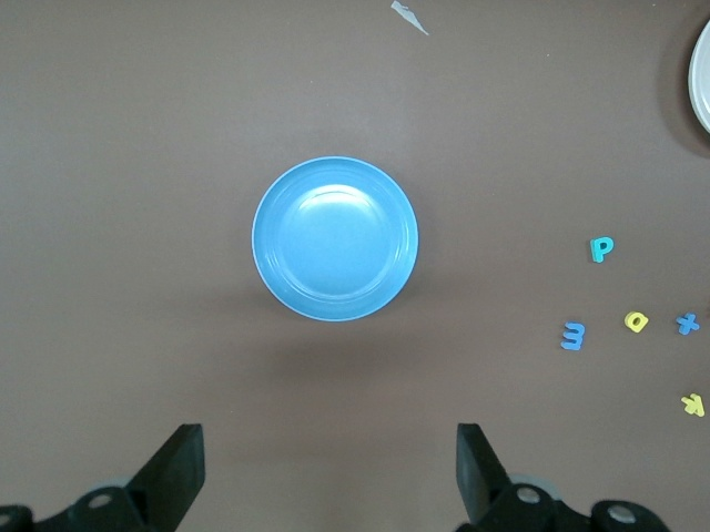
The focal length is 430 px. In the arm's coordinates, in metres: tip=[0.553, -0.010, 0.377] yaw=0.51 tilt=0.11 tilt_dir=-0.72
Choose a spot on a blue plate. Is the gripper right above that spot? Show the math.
Blue plate: at (336, 239)
Spot straight below the gripper: (338, 263)
Gap right in the image ≈ -0.002 m
Gap up in the image ≈ 0.029 m
Image right, in the arm's axes = (cos(yaw), sin(yaw)) = (cos(0.51), sin(0.51)) = (0.873, 0.488)
Image up, in the arm's axes = (-sin(yaw), cos(yaw)) = (-0.488, 0.873)
Move = gap right × image right + gap up × image up = -0.002 × (0.873, 0.488) + 0.029 × (-0.488, 0.873) = (-0.016, 0.024) m
New position = tip + move = (0.553, -0.010) + (-0.016, 0.024) = (0.537, 0.014) m
Distance to move = √((-0.016)² + 0.024²) = 0.029 m
Lined up (within 0.02 m)? 0.029 ≥ 0.02, so no
